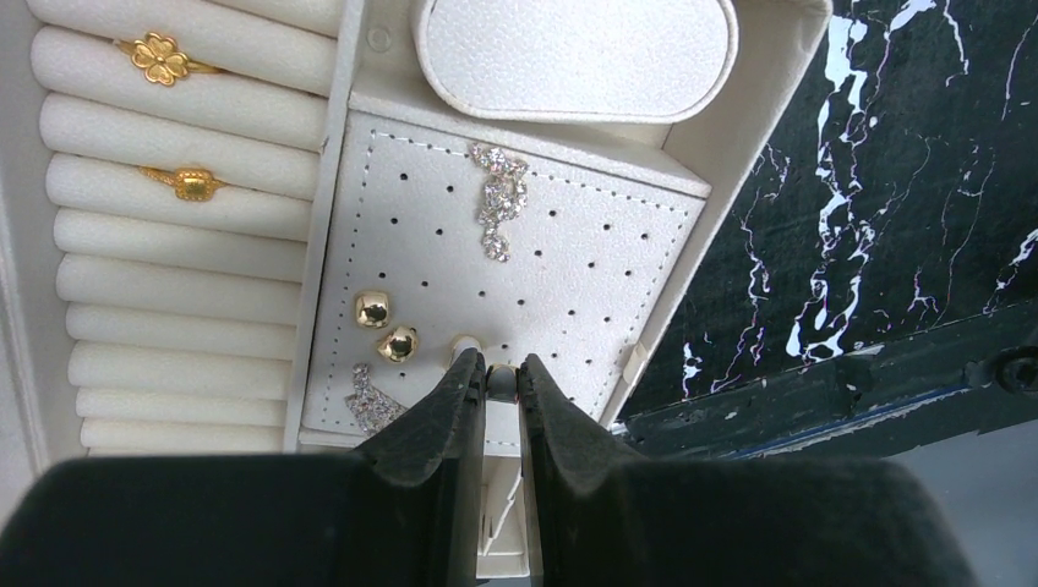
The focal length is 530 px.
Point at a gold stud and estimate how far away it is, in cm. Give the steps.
Pixel: (398, 347)
Edges: (386, 358), (415, 330)
Span in the image = sqrt((415 - 386)**2 + (358 - 330)**2) = 40 px
True span ~ 1.2 cm
Depth = focal length * true span / span in the image = 530 * 1.2 / 40 = 15.9 cm
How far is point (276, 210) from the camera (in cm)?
13.6
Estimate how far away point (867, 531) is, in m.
0.030
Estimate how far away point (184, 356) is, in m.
0.152
